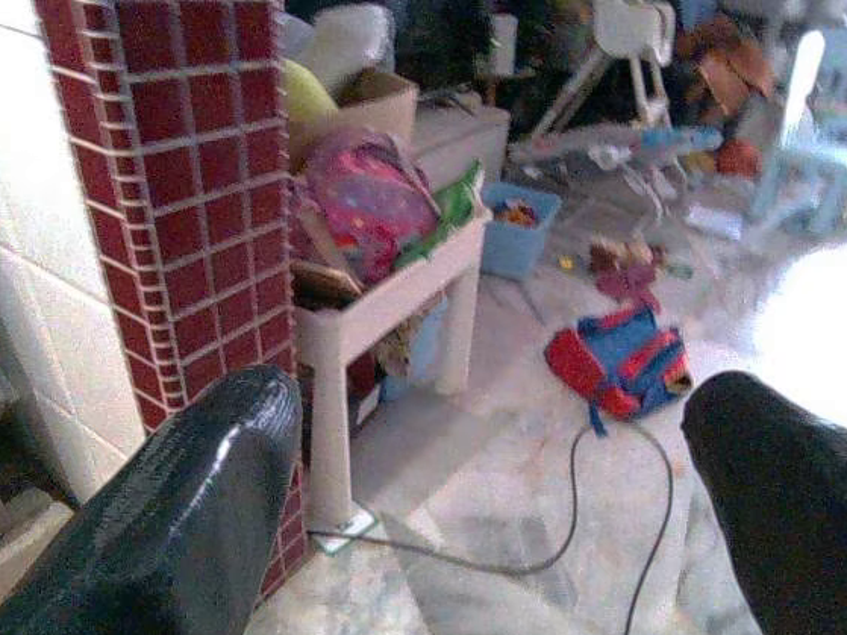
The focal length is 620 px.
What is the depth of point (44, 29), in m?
0.42
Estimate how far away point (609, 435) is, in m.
1.19
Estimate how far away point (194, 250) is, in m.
0.53
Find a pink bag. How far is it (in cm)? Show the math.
Pixel: (371, 193)
Opposite edges: (329, 136), (404, 244)
Apparent size = √((404 - 329)² + (244 - 136)²) = 131 px
Real size ≈ 18.6 cm
Distance = focal length × real size / apparent size = 620 × 18.6 / 131 = 88.0 cm
